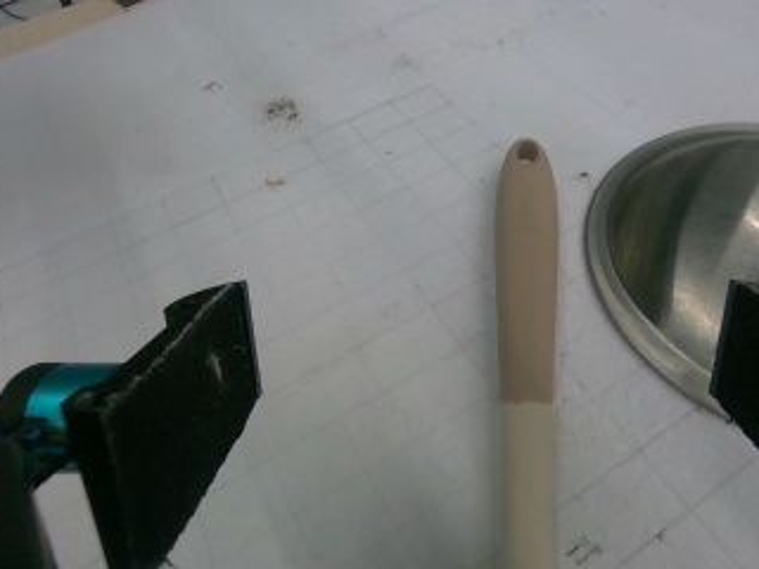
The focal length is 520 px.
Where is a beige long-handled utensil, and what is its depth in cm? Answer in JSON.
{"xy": [525, 202], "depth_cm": 19.9}
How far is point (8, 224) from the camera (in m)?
0.237
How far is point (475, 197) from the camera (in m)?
0.220
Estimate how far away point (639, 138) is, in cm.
23.3
